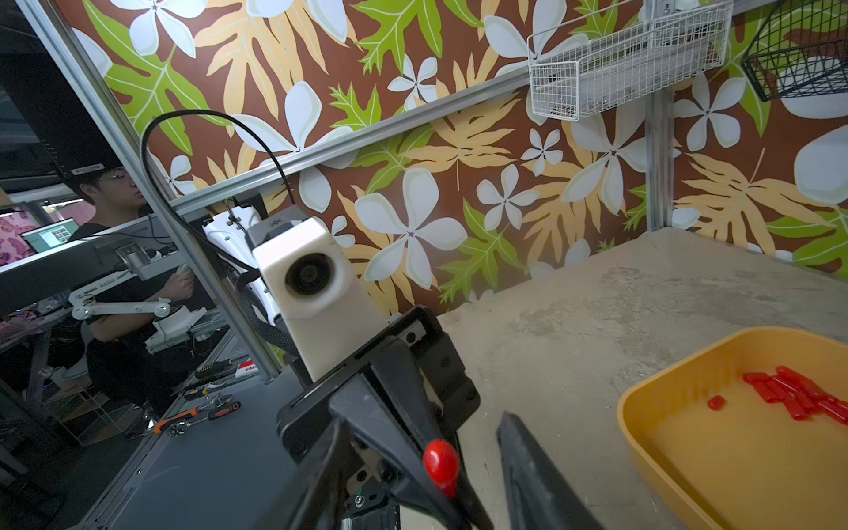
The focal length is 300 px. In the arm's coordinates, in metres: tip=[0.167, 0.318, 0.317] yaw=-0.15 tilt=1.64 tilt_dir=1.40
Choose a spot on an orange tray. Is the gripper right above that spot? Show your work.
Orange tray: at (743, 468)
Where the gripper would land: (430, 448)
Gap right in the image: about 0.245 m
Gap up in the image: about 0.138 m, ignoring height (the point only appears below the landing spot because of the viewpoint)
Image right, in the arm's axes = (cos(yaw), sin(yaw)) = (cos(-0.15), sin(-0.15)) = (0.989, -0.149)
Image up, in the arm's axes = (-sin(yaw), cos(yaw)) = (0.149, 0.989)
Move = gap right * image right + gap up * image up = 0.245 * (0.989, -0.149) + 0.138 * (0.149, 0.989) = (0.263, 0.100) m
Goal = tip + move = (0.167, 0.318) + (0.263, 0.100) = (0.430, 0.418) m
Length of the move = sqrt(0.263^2 + 0.100^2) = 0.281 m
Lined up (within 0.02 m)? 0.281 >= 0.02, so no
